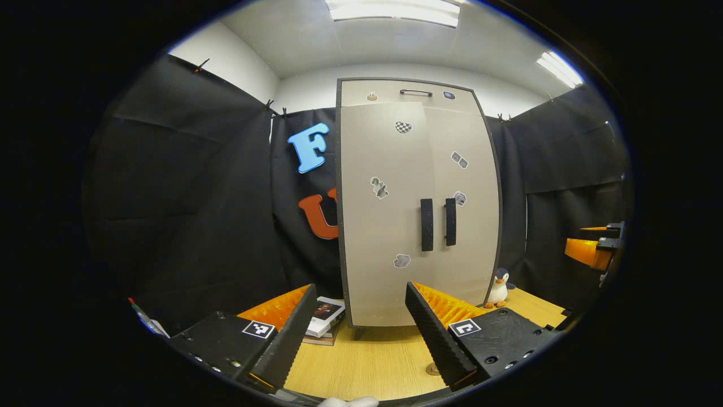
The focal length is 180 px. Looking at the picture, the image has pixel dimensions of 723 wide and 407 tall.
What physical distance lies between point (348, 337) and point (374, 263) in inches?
18.13

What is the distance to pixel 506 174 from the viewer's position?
36.05 inches

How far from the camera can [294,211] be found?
3.371 ft

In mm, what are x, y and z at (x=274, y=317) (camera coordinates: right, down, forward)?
(-52, 76, 78)

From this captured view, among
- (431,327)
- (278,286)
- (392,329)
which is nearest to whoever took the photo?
(431,327)

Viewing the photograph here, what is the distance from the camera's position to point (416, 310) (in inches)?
4.26

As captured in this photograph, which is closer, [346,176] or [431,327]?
[431,327]

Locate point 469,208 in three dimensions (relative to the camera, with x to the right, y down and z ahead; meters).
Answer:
(0.293, 0.011, 0.424)

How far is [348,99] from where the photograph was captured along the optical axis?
45.2cm

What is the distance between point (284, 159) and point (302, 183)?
8.19 inches

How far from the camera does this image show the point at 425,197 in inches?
16.84

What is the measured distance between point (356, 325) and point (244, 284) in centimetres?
58.8

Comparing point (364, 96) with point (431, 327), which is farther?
point (364, 96)

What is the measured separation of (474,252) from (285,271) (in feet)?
3.582

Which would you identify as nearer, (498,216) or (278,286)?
(498,216)

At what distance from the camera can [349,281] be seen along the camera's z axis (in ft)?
1.426

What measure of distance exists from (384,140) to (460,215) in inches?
11.88

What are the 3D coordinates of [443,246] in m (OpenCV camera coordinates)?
(0.219, 0.125, 0.429)

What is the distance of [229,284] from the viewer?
1.831ft

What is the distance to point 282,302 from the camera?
10.0 centimetres

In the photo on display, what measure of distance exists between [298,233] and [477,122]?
3.591 feet

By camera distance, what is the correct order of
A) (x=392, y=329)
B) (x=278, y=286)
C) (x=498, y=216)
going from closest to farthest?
(x=498, y=216)
(x=392, y=329)
(x=278, y=286)

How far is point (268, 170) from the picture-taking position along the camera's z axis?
0.922m
